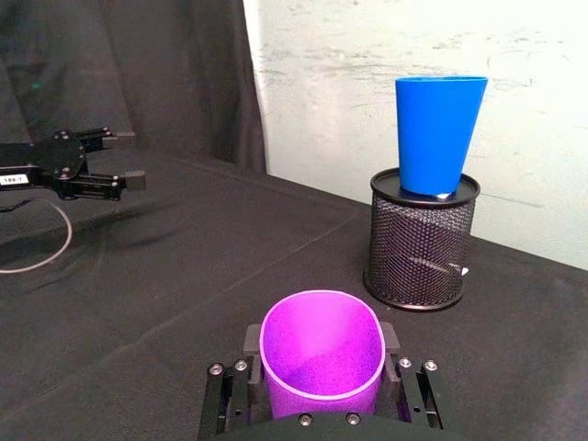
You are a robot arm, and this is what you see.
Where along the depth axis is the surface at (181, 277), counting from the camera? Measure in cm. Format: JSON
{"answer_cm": 35.7}

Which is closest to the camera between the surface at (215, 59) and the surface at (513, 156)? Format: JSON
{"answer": "surface at (513, 156)"}

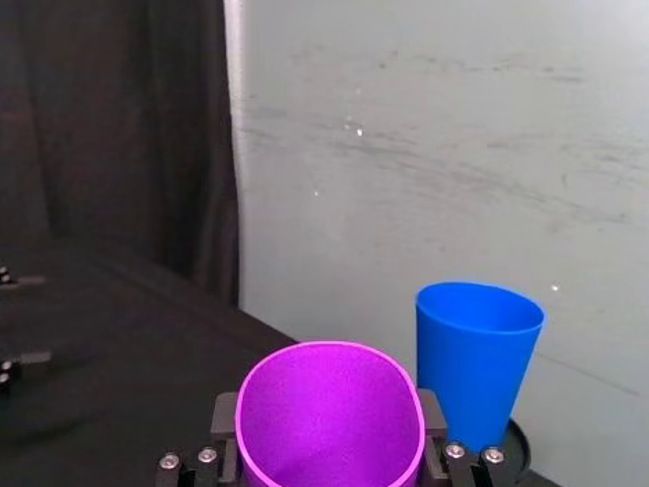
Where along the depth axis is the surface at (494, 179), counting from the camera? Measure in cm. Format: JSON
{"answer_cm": 69.3}

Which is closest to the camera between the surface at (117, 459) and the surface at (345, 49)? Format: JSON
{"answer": "surface at (117, 459)"}

